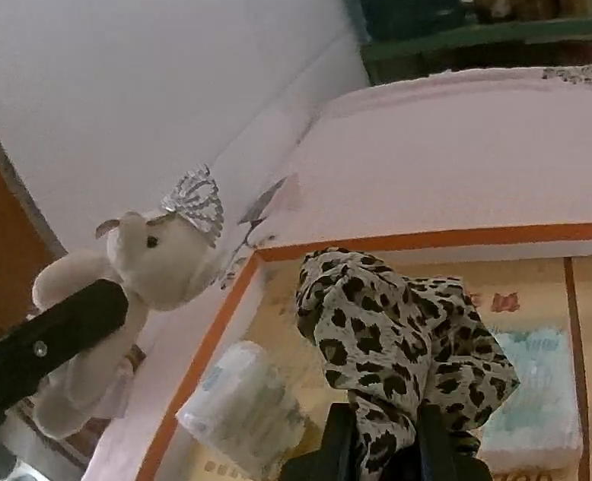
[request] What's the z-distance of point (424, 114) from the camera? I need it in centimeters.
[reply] Around 61 cm
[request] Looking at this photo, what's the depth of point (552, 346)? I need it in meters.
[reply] Around 0.22 m
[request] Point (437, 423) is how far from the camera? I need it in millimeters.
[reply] Around 98 mm
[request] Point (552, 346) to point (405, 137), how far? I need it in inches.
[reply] Around 16 in
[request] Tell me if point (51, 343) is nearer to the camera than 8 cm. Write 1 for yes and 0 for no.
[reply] 0
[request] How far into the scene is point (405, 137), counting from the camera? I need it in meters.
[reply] Around 0.57 m
